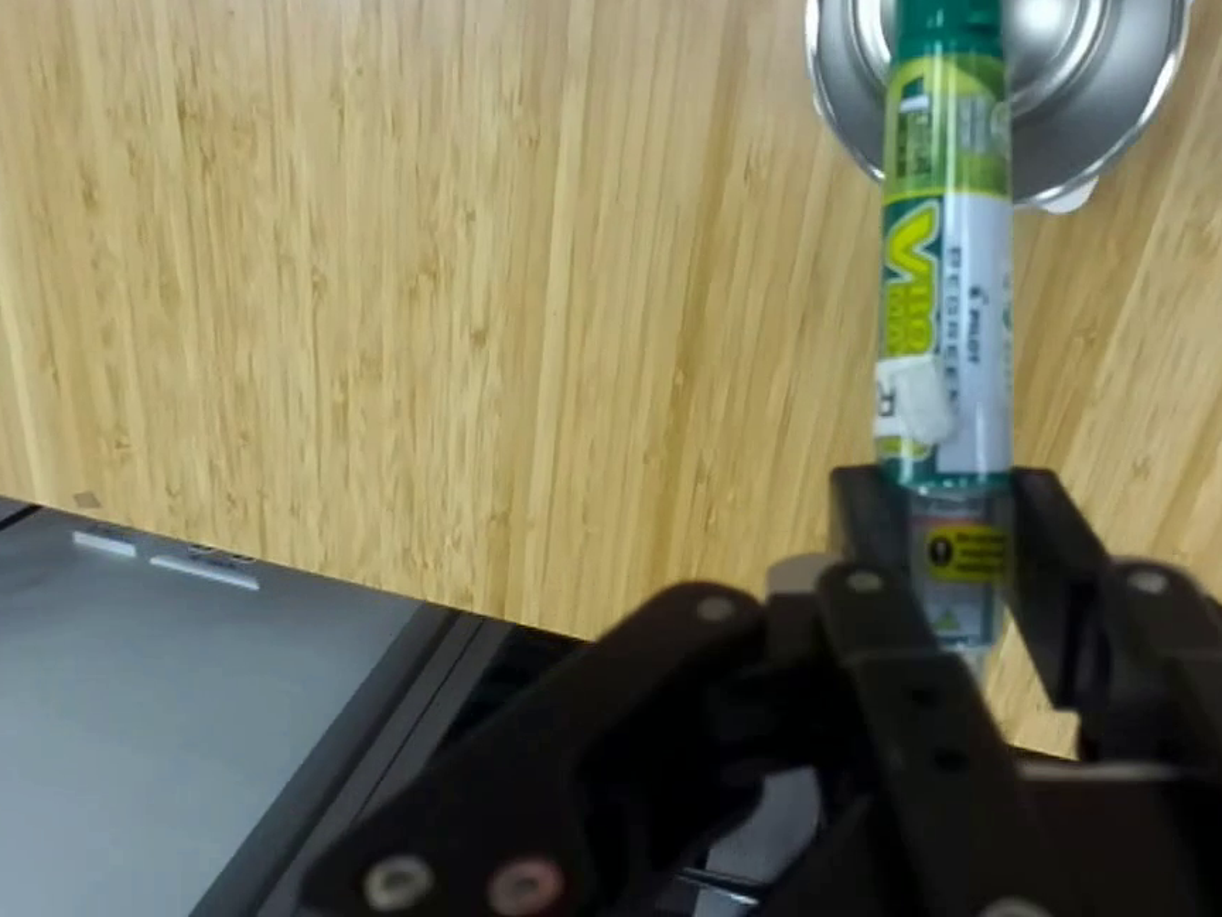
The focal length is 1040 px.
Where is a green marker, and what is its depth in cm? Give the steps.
Pixel: (948, 280)
Edge pixels: (881, 287), (1011, 288)
Size in the image = √((1011 - 881)² + (288 - 287)²) = 130 px
Physical size ≈ 2.2 cm
Depth = focal length × physical size / size in the image = 1040 × 2.2 / 130 = 17.6 cm
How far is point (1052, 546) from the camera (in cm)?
14.4
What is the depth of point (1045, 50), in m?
0.25
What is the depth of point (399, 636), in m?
1.05
